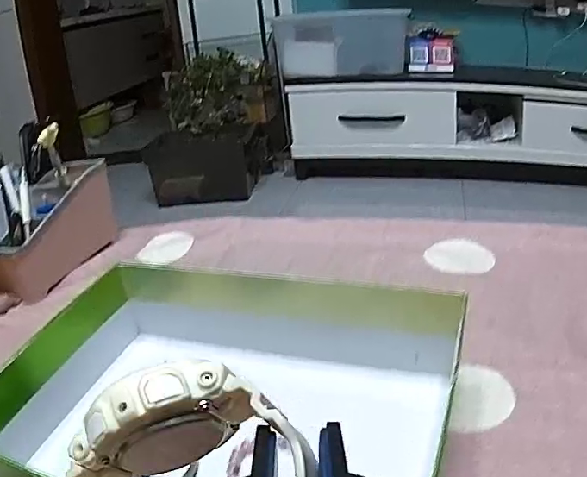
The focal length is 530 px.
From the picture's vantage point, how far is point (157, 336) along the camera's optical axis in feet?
1.443

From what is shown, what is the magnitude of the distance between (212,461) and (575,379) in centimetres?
26.4

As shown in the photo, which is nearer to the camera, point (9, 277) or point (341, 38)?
point (9, 277)

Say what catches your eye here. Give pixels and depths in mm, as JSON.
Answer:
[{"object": "cream watch", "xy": [171, 425], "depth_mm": 122}]

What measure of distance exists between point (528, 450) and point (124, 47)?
3.744 metres

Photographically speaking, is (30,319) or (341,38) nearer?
(30,319)

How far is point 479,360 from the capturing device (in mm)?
375

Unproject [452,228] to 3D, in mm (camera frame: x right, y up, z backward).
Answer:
(176, 14, -576)

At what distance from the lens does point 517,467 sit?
28.1cm

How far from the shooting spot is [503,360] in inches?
14.57

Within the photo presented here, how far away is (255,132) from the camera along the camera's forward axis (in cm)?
196.5

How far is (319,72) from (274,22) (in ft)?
0.790

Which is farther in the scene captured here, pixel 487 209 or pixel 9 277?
pixel 487 209

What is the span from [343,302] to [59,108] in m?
2.756

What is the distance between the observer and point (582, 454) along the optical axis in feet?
0.915

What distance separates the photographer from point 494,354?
1.240 feet

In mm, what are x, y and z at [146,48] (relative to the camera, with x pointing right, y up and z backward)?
(-1089, 1445, -3715)

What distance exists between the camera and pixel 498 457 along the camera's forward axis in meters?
0.289
